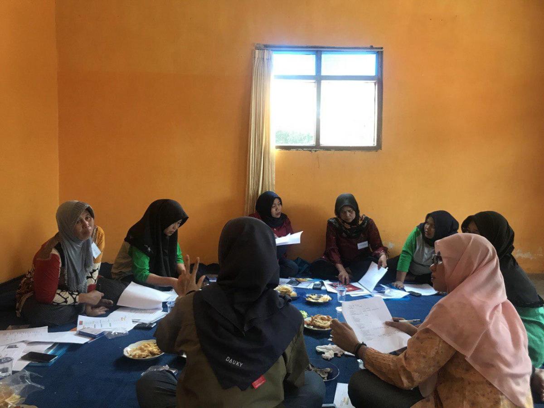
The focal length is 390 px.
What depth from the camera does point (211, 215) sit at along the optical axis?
452cm

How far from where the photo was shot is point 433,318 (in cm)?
131

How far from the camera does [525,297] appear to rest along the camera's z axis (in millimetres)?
1986

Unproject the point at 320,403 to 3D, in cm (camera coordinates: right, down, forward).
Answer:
(19, 77, 152)

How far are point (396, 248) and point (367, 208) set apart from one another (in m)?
0.58

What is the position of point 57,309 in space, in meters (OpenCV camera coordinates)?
(-1.38, 0.68, 2.53)

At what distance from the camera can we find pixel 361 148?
4500 millimetres

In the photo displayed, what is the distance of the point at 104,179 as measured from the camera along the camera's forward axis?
444 cm

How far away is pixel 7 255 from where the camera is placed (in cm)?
358

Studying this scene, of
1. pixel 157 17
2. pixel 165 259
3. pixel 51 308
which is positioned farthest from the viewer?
pixel 157 17

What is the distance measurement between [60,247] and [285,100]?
2.89 m

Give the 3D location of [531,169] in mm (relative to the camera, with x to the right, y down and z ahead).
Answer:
(2967, -396, 4465)

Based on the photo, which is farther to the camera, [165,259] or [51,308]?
[165,259]

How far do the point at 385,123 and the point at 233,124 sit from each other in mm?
1741

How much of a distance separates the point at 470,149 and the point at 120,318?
402cm

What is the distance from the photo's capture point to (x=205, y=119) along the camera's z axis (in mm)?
4457

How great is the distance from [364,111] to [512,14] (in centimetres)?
192

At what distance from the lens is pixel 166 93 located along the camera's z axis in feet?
14.5

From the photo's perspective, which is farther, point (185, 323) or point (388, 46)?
point (388, 46)

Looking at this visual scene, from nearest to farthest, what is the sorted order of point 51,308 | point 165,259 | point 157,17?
point 51,308 → point 165,259 → point 157,17

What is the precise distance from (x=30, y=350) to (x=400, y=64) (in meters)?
4.32

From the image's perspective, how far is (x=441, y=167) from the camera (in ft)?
14.8

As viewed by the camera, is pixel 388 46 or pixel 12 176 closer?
pixel 12 176
